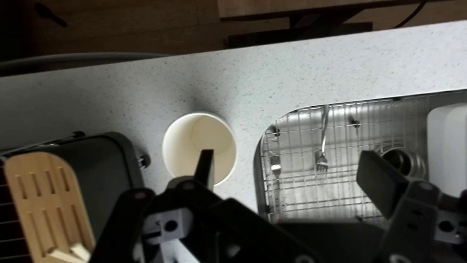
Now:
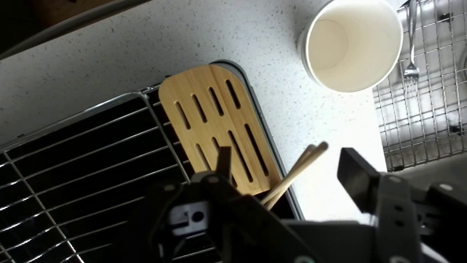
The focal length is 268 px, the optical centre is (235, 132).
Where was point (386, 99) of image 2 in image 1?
[299, 182]
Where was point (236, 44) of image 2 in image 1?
[143, 118]
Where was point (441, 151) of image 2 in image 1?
hidden
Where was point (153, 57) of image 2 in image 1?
[70, 113]
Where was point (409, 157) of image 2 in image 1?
hidden
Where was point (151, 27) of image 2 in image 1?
[74, 89]
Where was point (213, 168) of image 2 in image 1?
[39, 235]
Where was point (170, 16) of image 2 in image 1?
[92, 83]
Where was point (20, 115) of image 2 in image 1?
out of view
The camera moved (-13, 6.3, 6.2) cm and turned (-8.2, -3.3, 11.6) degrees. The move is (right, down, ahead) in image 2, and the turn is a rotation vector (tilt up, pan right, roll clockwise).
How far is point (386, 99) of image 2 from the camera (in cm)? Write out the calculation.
In image 1: (299, 182)
Lens distortion: small
Without the rotation = (299, 182) rotated by (8.2, 3.3, -11.6) degrees = (320, 128)
Parallax in x = 320 - 386 = -66 px
Pixels from centre = 320 - 235 = 85 px
Depth = (focal length * move right - pixels from centre * move ahead) / parallax = (268 * (-13) - 85 * 6.2) / (-66) = (-3484 - 527) / (-66) = -4011 / (-66) = 60.8 cm
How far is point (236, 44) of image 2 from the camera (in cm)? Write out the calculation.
In image 1: (143, 118)
Lens distortion: small
Without the rotation = (143, 118) rotated by (8.2, 3.3, -11.6) degrees = (154, 97)
Parallax in x = 154 - 236 = -82 px
Pixels from centre = 154 - 235 = -81 px
Depth = (focal length * move right - pixels from centre * move ahead) / parallax = (268 * (-13) - (-81) * 6.2) / (-82) = (-3484 - (-502.2)) / (-82) = -2981.8 / (-82) = 36.4 cm
